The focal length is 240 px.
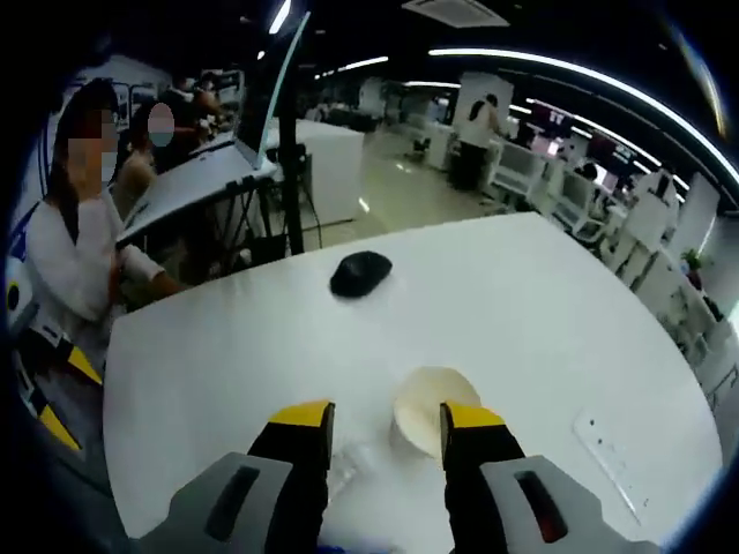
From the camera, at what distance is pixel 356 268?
33.3 centimetres

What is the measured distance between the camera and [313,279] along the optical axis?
1.166ft

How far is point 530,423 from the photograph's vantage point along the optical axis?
0.704 feet

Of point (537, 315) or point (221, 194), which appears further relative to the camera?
point (537, 315)

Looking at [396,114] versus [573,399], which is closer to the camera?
[573,399]

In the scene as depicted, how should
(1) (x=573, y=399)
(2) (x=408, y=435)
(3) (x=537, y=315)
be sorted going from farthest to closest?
(3) (x=537, y=315) → (1) (x=573, y=399) → (2) (x=408, y=435)

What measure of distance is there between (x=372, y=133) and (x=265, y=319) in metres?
4.919

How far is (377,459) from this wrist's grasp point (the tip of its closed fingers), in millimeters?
121

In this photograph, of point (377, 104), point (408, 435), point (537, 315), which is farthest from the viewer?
point (377, 104)

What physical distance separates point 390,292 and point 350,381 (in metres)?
0.148

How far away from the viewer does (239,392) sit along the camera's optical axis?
215mm

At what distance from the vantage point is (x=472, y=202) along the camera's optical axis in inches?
106.46

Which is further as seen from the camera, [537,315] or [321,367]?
[537,315]

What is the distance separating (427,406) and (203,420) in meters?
0.231

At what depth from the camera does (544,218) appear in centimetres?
70.9

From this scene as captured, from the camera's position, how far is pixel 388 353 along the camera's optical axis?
0.910 ft

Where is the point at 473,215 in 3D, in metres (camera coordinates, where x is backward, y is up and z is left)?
(-2.397, 0.782, -0.989)

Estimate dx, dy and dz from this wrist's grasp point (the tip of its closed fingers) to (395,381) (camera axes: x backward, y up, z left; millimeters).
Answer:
(-124, -46, -4)

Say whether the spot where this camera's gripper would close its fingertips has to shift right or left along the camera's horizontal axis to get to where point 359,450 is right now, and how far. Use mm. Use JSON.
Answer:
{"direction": "left", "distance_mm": 32}

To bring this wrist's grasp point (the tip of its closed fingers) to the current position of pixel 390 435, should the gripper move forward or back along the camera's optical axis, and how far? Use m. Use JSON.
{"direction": "forward", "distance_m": 0.069}

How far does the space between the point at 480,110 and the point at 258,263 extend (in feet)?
9.352

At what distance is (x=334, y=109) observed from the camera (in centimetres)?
362.7

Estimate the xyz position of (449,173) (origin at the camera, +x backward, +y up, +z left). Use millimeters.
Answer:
(-3400, 1787, -1064)

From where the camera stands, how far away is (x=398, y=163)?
3548 millimetres

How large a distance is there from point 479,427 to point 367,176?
3.281 m

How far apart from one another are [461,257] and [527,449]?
34.3 centimetres

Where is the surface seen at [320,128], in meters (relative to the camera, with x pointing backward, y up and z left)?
(-1.656, 1.319, 0.503)
